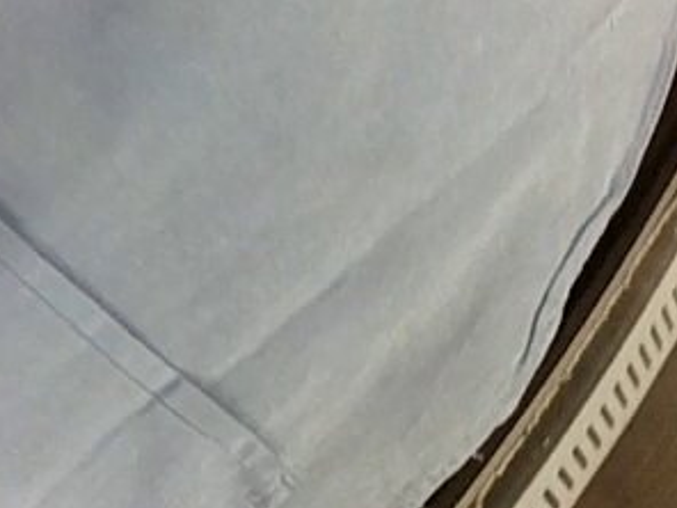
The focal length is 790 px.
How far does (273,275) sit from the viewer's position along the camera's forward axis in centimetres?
20.7

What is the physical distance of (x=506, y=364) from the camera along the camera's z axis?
0.839 feet

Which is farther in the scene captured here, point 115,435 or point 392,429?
point 392,429

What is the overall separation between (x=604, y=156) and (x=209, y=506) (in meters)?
0.183

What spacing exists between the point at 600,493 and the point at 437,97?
0.683 ft

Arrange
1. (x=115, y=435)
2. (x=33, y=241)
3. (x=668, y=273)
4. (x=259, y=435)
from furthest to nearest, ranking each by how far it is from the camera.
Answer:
(x=668, y=273)
(x=259, y=435)
(x=115, y=435)
(x=33, y=241)

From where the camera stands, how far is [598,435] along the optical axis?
0.322 metres

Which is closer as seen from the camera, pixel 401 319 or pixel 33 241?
pixel 33 241

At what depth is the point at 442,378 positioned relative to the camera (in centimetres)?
24.5

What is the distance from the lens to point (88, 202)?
0.174 m

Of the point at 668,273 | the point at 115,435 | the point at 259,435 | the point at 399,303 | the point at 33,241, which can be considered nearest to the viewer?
the point at 33,241

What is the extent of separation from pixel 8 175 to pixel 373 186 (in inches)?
4.00

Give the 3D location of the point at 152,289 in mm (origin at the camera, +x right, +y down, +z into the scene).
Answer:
(-45, 9, 187)

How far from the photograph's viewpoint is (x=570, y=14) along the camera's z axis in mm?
257

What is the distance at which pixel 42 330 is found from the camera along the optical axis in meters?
0.173

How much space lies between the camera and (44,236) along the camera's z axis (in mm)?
169

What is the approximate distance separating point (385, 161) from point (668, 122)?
0.160m

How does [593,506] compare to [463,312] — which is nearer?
[463,312]

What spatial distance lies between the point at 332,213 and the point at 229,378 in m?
0.052

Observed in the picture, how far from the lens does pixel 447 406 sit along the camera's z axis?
0.802 ft

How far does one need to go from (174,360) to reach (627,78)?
19.7 cm

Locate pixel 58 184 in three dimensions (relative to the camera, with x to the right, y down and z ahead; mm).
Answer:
(-63, -15, 169)

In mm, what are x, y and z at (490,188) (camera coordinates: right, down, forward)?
(49, -20, 247)
